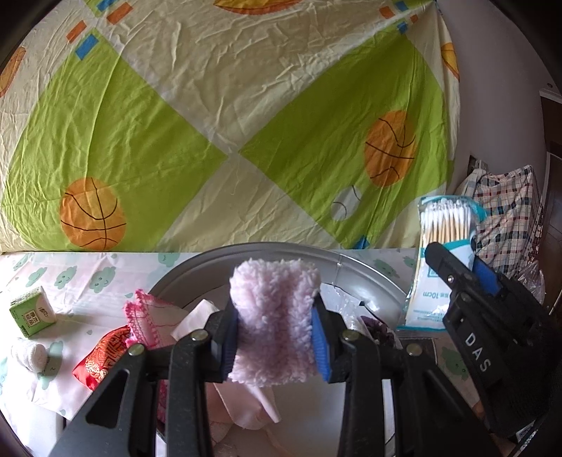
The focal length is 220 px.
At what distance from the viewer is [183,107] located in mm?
230

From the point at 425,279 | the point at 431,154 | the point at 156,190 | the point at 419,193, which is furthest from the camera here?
the point at 419,193

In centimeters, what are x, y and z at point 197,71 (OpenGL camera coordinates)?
(-10.3, 22.6, -20.9)

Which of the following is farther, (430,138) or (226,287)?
(430,138)

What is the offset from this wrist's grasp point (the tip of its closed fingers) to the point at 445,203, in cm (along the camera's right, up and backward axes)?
(13.8, 6.4, 0.0)

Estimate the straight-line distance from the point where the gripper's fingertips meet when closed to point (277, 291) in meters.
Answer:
0.032

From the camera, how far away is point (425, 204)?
5.92 inches

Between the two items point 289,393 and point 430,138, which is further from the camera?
point 430,138

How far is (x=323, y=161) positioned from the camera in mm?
343

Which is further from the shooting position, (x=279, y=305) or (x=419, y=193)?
(x=419, y=193)

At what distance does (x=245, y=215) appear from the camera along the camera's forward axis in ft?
1.188

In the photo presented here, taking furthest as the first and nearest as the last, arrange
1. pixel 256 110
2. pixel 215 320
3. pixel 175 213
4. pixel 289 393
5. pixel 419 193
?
pixel 419 193 > pixel 175 213 > pixel 256 110 > pixel 289 393 > pixel 215 320

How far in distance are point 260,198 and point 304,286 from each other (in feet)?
0.880

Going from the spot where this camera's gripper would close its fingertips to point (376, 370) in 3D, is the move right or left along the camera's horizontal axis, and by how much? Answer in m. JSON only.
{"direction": "right", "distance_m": 0.035}

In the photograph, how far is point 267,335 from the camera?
0.310ft

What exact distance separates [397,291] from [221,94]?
13.13 inches

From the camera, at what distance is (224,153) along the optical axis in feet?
0.936

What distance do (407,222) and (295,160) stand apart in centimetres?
31.2

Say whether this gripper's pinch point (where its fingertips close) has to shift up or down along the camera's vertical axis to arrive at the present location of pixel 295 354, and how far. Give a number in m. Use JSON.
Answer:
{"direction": "down", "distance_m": 0.022}

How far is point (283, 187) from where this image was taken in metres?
0.353

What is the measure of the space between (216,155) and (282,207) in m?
0.145

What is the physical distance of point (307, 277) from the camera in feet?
0.354

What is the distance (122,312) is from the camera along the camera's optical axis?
8.47 inches

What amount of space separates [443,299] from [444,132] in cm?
43.4

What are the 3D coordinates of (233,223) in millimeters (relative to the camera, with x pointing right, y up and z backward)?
(-71, 29, -365)

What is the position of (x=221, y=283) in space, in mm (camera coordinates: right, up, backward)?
(-71, -57, -276)

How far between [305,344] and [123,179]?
1.044 ft
